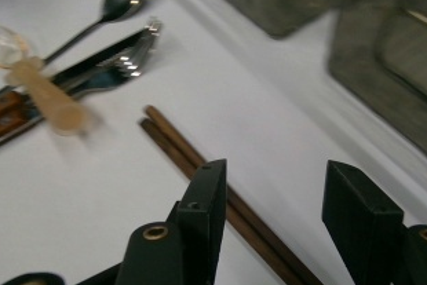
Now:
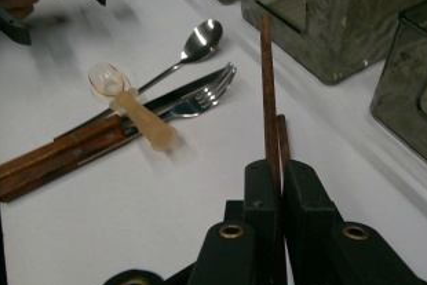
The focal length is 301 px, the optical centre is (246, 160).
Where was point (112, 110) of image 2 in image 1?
[12, 87]
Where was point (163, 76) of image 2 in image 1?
[78, 39]
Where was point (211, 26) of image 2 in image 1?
out of view
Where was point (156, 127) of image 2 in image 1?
[56, 106]
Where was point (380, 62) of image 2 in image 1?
[337, 8]
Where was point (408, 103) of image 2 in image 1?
[366, 55]
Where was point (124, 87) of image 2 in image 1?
[25, 56]
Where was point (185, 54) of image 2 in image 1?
[104, 10]
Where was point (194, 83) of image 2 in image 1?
[114, 46]
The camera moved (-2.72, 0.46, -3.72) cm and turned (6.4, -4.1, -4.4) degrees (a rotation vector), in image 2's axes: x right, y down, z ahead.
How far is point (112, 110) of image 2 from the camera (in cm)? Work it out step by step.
Same point in image 1: (12, 87)
Lens distortion: small
Corrected for the turn = (12, 87) rotated by (-6.4, 4.1, 4.4) degrees = (54, 109)
Parallax in x = 54 − 112 = -58 px
Pixels from centre = 54 − 246 = -192 px
Depth = (focal length × move right − pixels from centre × move ahead) / parallax = (301 × (-2.72) − (-192) × (-3.72)) / (-58) = (-818.72 − 714.24) / (-58) = -1532.96 / (-58) = 26.4 cm
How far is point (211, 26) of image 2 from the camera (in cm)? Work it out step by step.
Same point in image 1: out of view, so can't triangulate
Depth by eye ≈ 28.5 cm
